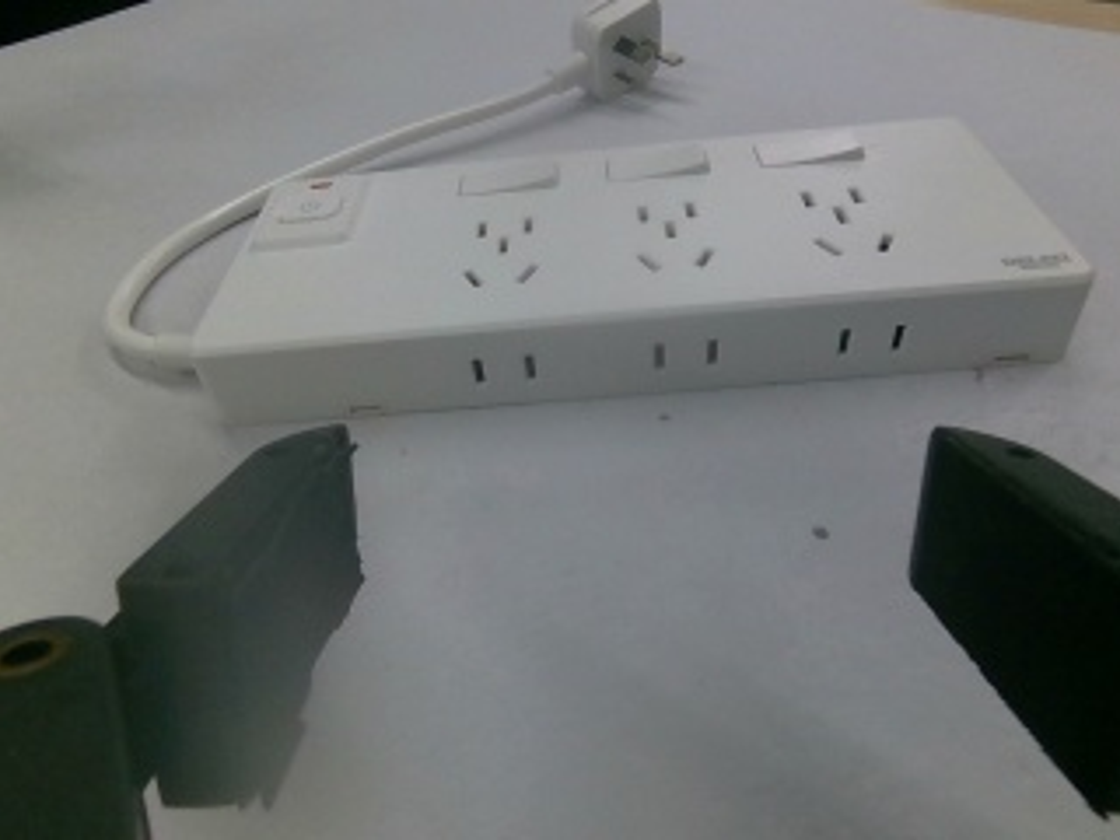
1. What depth would a depth sensor at the camera report for the power strip?
7 inches
2. Please estimate the real-world length of the power strip, taking its longest visible dimension.
8 inches
